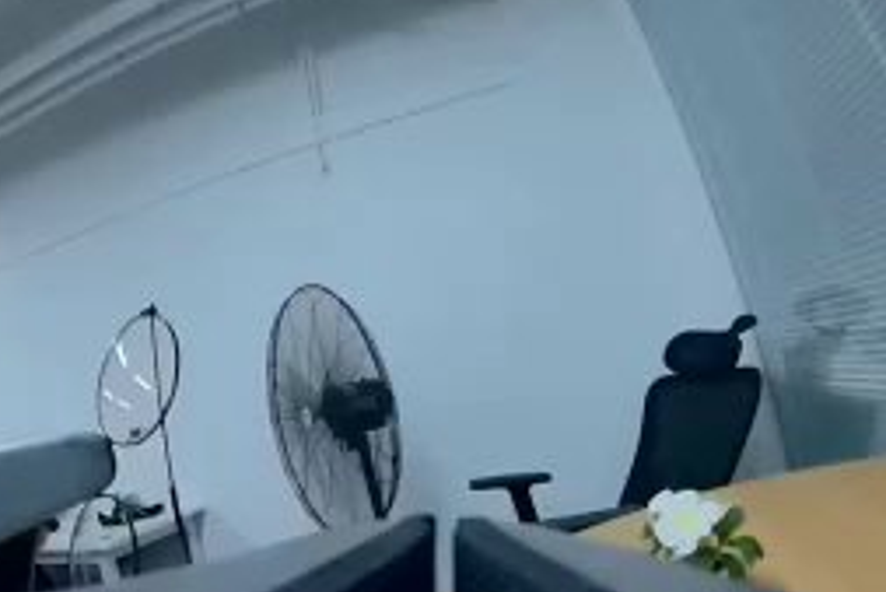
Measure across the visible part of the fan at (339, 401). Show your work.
Real size: about 36.5 cm
Edges: (275, 415), (391, 391)
Apparent size = sqrt((391 - 275)^2 + (415 - 391)^2) = 118 px
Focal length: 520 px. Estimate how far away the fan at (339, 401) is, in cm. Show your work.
Depth = focal length * real size / apparent size = 520 * 36.5 / 118 = 160.8 cm
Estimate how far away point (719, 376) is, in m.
1.301
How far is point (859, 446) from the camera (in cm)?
105.8
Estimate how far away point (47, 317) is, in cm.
232.2
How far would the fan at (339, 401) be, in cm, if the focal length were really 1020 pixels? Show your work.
Depth = focal length * real size / apparent size = 1020 * 36.5 / 118 = 315.5 cm
